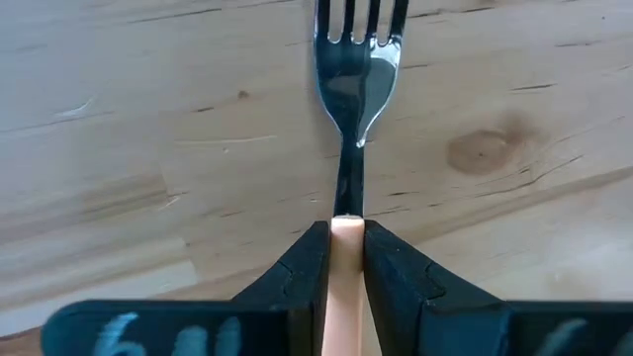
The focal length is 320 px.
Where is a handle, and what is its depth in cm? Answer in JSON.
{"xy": [348, 201], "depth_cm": 9.8}
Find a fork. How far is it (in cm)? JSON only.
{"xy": [354, 63], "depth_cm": 9.1}
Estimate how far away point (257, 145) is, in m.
0.098
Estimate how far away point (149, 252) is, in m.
0.102
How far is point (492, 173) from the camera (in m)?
0.122
